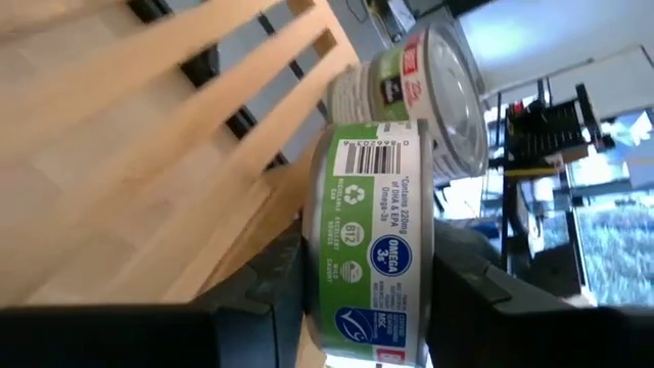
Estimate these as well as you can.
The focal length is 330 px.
From the viewpoint of this photo, the surface at (606, 95) is 122 inches away.
The depth of the surface at (589, 171) is 112 inches.
Measured in 3D, the distance from the surface at (352, 192) to the surface at (589, 171) is 142 inches.
